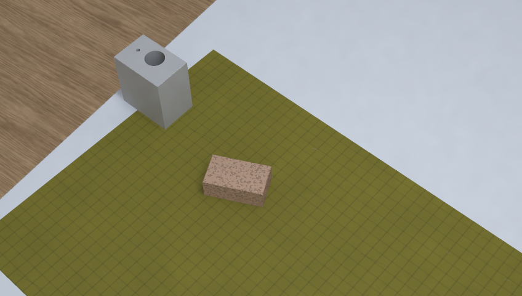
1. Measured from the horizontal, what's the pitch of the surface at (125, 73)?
90°
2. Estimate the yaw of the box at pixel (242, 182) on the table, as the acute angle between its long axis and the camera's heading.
75°
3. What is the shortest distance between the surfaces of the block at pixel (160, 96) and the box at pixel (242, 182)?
3.1 inches
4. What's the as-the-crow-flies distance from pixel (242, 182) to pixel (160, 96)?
5.2 inches
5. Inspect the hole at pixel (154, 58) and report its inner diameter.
0.9 inches
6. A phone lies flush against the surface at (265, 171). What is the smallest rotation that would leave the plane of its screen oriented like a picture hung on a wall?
89°
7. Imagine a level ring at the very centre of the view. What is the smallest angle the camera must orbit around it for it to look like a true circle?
37°
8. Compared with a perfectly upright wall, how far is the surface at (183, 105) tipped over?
0°
